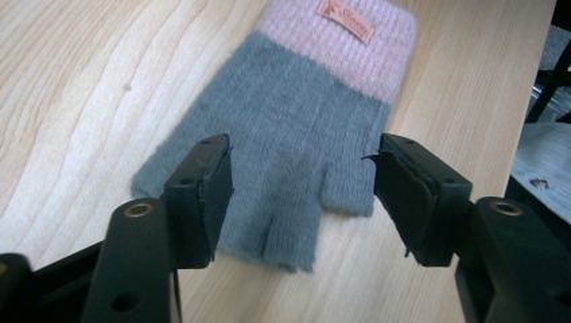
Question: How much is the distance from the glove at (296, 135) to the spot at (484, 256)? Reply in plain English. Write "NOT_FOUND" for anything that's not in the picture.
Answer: My estimate is 11.9 cm.

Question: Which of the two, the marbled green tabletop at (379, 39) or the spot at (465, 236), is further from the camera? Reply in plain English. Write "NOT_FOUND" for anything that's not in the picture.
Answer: NOT_FOUND

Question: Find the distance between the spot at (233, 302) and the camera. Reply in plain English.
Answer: The spot at (233, 302) sits about 14.6 cm away.

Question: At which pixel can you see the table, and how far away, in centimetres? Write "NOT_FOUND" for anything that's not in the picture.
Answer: (82, 88), 15.7 cm

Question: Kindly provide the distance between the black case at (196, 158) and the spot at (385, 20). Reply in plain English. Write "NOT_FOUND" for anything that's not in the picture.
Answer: NOT_FOUND

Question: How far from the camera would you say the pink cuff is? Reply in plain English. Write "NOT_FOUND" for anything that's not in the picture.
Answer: I'd estimate 18.6 cm.

